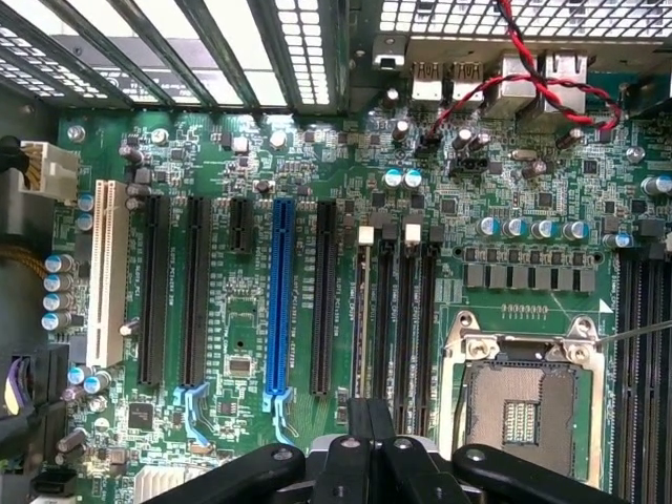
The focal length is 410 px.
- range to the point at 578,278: 19.2 centimeters.
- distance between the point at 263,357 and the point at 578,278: 15.4 centimeters.
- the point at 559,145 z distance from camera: 19.5 centimeters.
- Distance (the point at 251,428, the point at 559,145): 20.0 centimeters.
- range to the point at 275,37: 13.2 centimeters.
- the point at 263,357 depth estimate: 19.9 centimeters.
